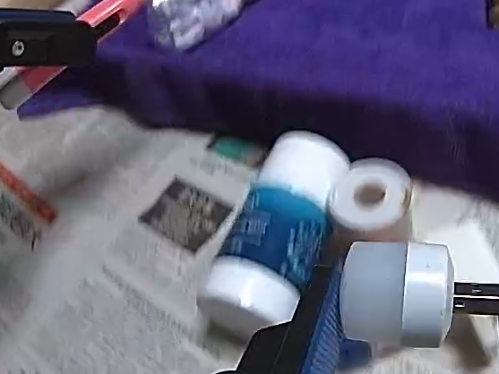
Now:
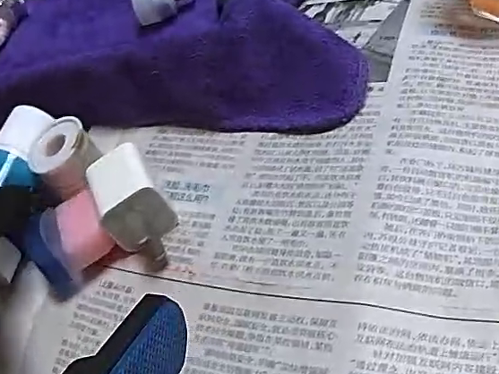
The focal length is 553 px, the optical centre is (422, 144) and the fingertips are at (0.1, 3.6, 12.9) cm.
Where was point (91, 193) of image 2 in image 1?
[448, 275]
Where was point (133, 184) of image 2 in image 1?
[486, 274]
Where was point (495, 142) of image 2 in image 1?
out of view
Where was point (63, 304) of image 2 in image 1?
out of view
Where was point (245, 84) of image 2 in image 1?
out of view
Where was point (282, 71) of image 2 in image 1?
out of view
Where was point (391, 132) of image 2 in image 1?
out of view
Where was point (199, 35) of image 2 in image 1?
out of view
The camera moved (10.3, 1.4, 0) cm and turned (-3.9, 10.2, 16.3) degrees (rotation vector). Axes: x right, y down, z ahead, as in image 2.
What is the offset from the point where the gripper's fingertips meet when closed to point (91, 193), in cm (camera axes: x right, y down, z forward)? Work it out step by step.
Match in image 1: (448, 275)
Lens distortion: too large to triangulate
Depth: about 18.1 cm
Right of the camera: about -12.4 cm
Down from the camera: about 1.8 cm
From the fingertips = (right, down, depth) - fingertips = (-12.4, 1.8, 18.1) - (0.1, 3.6, 12.9) = (-12.5, -1.8, 5.2) cm
Between the fingers? no
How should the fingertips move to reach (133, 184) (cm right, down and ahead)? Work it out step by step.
Match in image 1: (486, 274)
Lens distortion: too large to triangulate
Depth: about 17.7 cm
Right of the camera: about -10.2 cm
Down from the camera: about 1.4 cm
From the fingertips = (right, down, depth) - fingertips = (-10.2, 1.4, 17.7) - (0.1, 3.6, 12.9) = (-10.3, -2.2, 4.8) cm
Between the fingers? no
